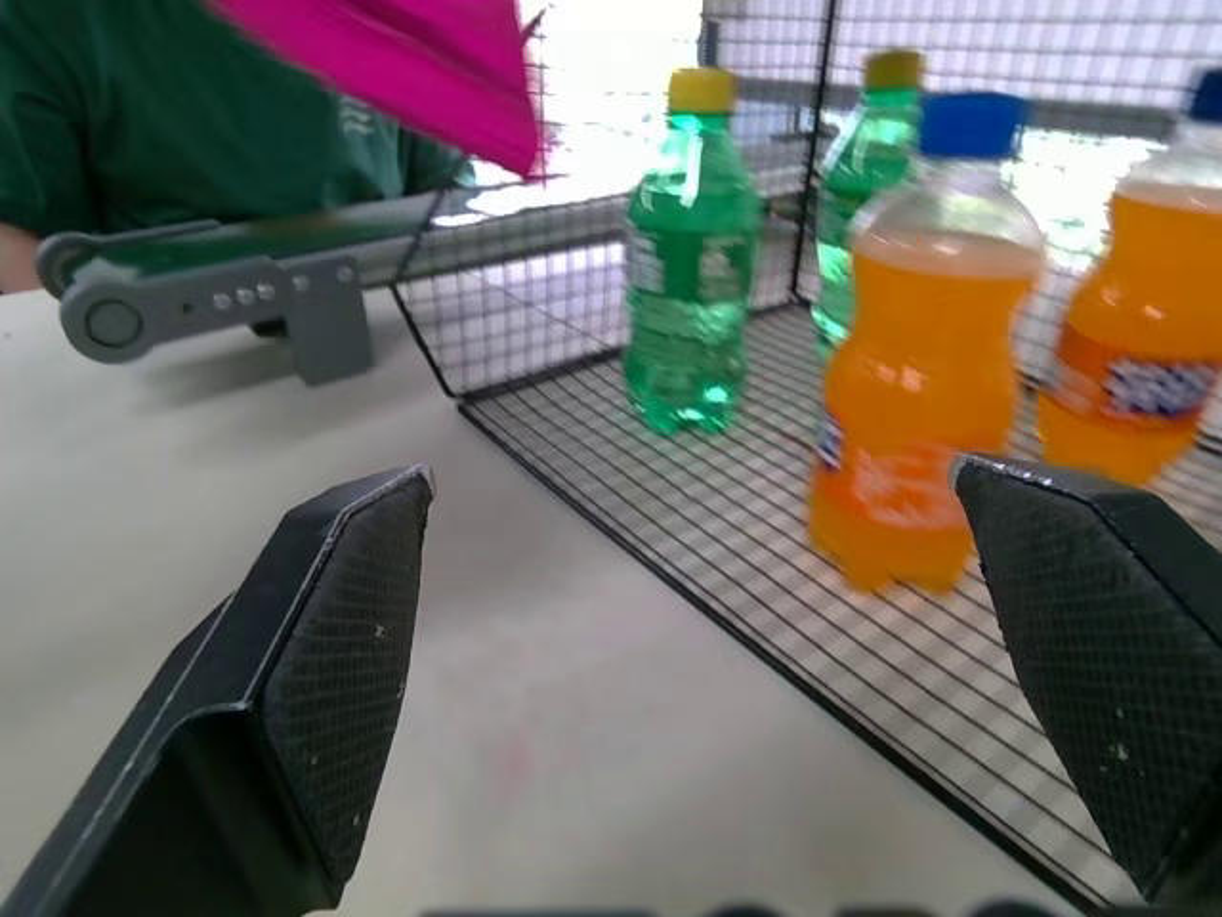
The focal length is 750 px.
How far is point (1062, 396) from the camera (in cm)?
30.7
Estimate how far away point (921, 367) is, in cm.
22.9
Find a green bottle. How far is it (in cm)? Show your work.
Pixel: (694, 209)
Edge pixels: (682, 428), (703, 67)
Size in the image = sqrt((703 - 682)^2 + (428 - 67)^2) = 362 px
True size ≈ 15.8 cm
Depth = focal length * true size / size in the image = 750 * 15.8 / 362 = 32.7 cm
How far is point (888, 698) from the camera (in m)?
0.231
